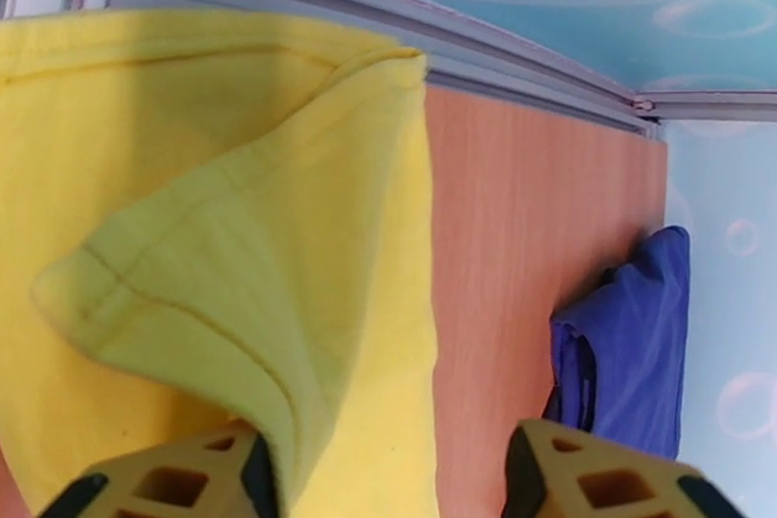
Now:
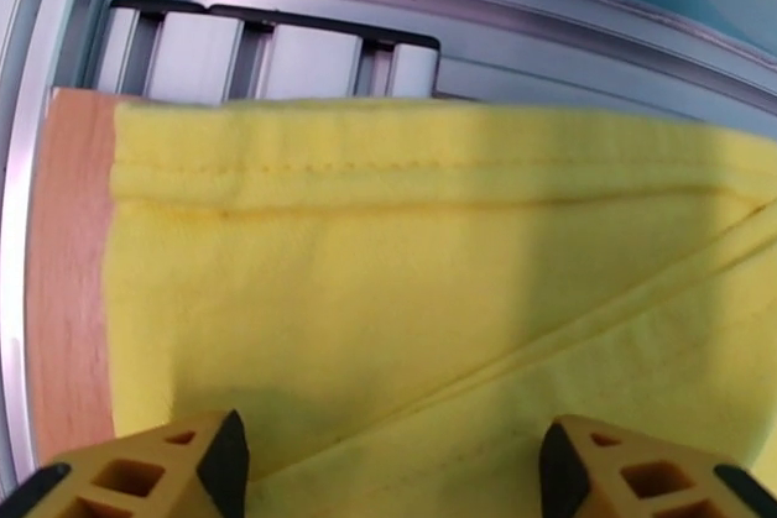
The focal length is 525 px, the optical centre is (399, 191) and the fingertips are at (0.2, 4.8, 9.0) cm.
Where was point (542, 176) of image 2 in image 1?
[171, 44]
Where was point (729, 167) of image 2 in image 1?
[293, 35]
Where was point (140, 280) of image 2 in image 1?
out of view
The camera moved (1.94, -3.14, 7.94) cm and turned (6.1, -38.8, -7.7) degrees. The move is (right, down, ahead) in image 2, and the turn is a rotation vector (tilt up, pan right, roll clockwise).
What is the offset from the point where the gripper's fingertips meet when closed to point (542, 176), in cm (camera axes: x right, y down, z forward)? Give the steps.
Same point in image 1: (171, 44)
Lens distortion: too large to triangulate
Depth ≈ 10.0 cm
Right of the camera = (x − centre x) × depth ÷ focal length = (542 − 399) × 10.0 ÷ 525 = 2.7 cm
Down from the camera = (y − centre y) × depth ÷ focal length = (176 − 191) × 10.0 ÷ 525 = -0.3 cm
From the fingertips = (right, down, depth) − fingertips = (2.7, -0.3, 10.0) − (0.2, 4.8, 9.0) = (2.5, -5.1, 1.0) cm
Would the fingertips close on that exact spot? no
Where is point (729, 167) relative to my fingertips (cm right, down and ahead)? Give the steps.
Same point in image 1: (293, 35)
Lens distortion: too large to triangulate
Depth ≈ 10.6 cm
Right of the camera ≈ 8.0 cm
Down from the camera ≈ -0.6 cm
From the fingertips = (right, down, depth) − fingertips = (8.0, -0.6, 10.6) − (0.2, 4.8, 9.0) = (7.8, -5.4, 1.6) cm
Would the fingertips close on that exact spot? no
